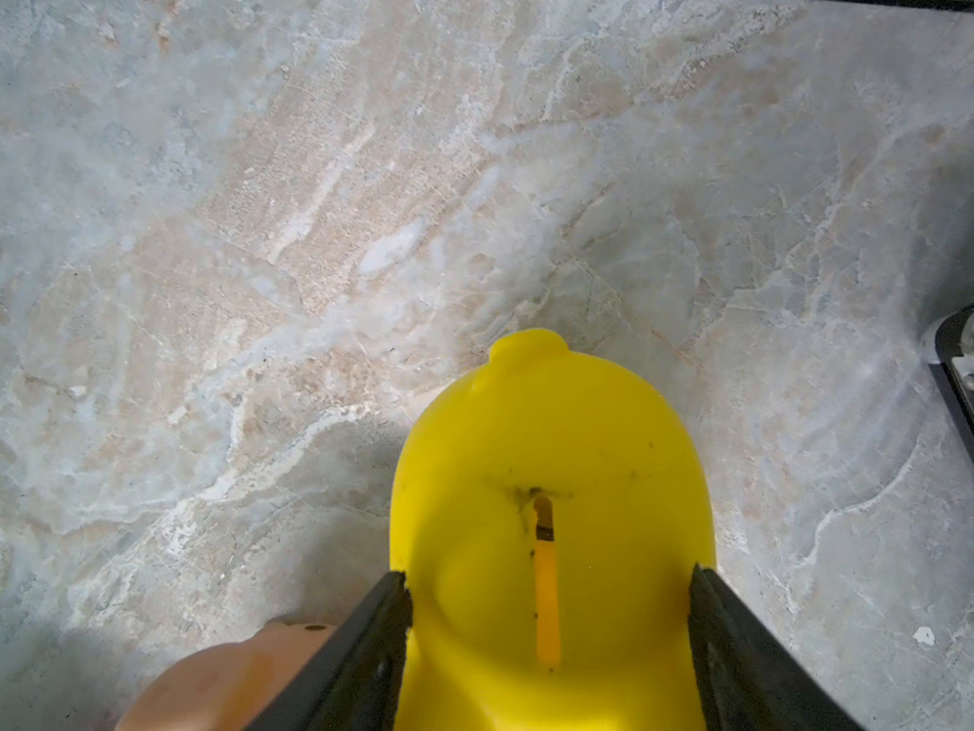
Per the end effector's camera, does it need to go up or down to point at the yellow pig at x=546, y=429? Format: JSON

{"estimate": "up"}

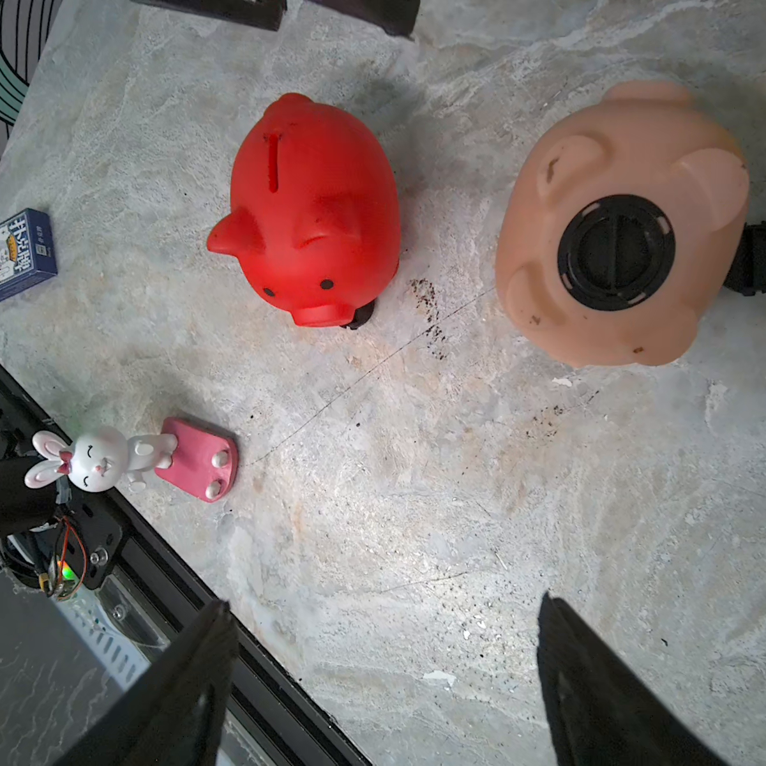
Per the end effector's camera, does it need to go up or down to point at the loose black cap at x=758, y=260? Format: JSON

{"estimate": "up"}

